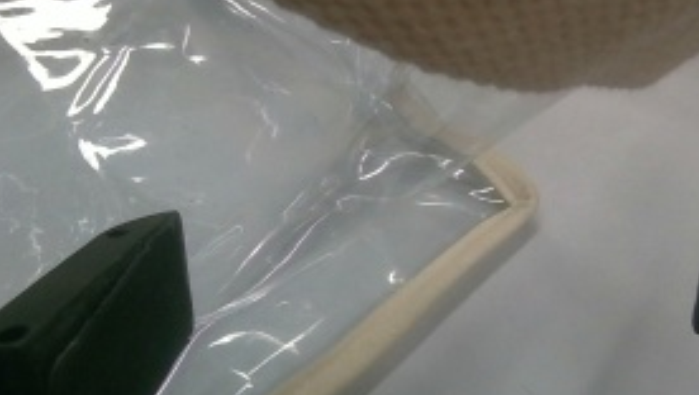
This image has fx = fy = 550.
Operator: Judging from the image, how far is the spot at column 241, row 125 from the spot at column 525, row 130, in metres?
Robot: Just about 0.110 m.
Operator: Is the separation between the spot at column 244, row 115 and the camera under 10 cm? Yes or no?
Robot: no
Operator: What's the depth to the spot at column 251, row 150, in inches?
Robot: About 7.9 in.
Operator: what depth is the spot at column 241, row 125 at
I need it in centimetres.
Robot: I'd say 21.0 cm.
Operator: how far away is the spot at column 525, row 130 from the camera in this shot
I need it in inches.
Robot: The camera is 8.4 in from the spot at column 525, row 130.
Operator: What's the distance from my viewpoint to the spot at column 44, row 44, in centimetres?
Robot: Looks like 24.2 cm.
